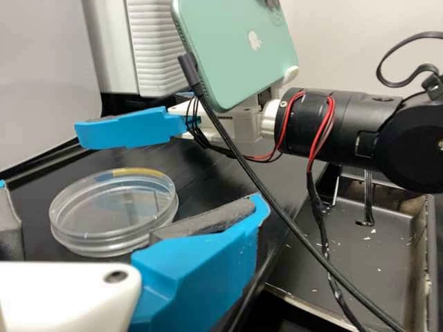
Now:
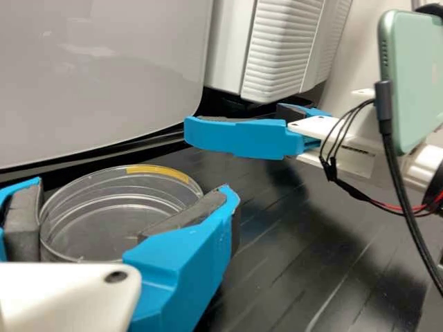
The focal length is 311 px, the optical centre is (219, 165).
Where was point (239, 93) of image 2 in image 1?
[138, 92]
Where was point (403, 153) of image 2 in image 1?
[227, 109]
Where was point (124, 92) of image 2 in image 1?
[11, 113]
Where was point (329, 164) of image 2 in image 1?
[197, 134]
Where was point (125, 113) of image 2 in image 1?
[19, 133]
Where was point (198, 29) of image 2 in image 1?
[75, 40]
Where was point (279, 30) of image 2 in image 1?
[154, 27]
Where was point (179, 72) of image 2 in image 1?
[68, 84]
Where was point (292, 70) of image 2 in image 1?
hidden
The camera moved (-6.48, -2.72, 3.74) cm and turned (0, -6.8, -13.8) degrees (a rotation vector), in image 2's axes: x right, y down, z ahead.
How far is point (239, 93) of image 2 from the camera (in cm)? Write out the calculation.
In image 1: (138, 92)
Lens distortion: small
With the camera's turn undone = (138, 92) rotated by (0, 6.8, 13.8) degrees = (195, 81)
Parallax in x = 195 - 239 = -44 px
Pixels from centre = 195 - 219 = -24 px
Depth = (focal length × move right - pixels from centre × move ahead) / parallax = (311 × (-6.48) - (-24) × 3.74) / (-44) = (-2015.28 - (-89.76)) / (-44) = -1925.52 / (-44) = 43.8 cm
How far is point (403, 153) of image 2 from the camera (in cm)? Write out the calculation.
In image 1: (227, 109)
Lens distortion: small
With the camera's turn undone = (227, 109) rotated by (0, 6.8, 13.8) degrees = (277, 116)
Parallax in x = 277 - 403 = -126 px
Pixels from centre = 277 - 219 = 58 px
Depth = (focal length × move right - pixels from centre × move ahead) / parallax = (311 × (-6.48) - 58 × 3.74) / (-126) = (-2015.28 - 216.92) / (-126) = -2232.2 / (-126) = 17.7 cm
